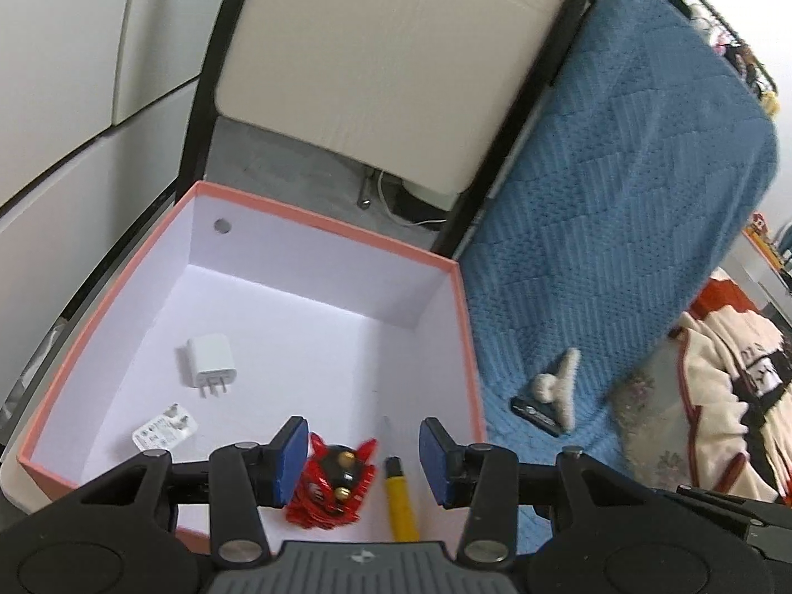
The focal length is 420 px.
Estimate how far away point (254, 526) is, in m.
0.068
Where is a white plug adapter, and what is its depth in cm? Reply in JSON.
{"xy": [165, 429], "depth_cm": 29.9}
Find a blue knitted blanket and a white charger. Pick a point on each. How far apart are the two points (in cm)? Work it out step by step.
Blue knitted blanket: at (617, 204), depth ≈ 42.5 cm
White charger: at (211, 366), depth ≈ 38.5 cm
Offset across the image ≈ 49.8 cm
Depth offset = 42.5 - 38.5 = 4.0 cm
Distance = sqrt(offset across the image^2 + depth offset^2) = sqrt(49.8^2 + 4.0^2) = 50.0 cm
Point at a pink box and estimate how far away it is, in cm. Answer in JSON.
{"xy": [463, 337], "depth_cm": 41.0}
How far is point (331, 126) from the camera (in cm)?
42.8
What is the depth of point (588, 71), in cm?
32.6
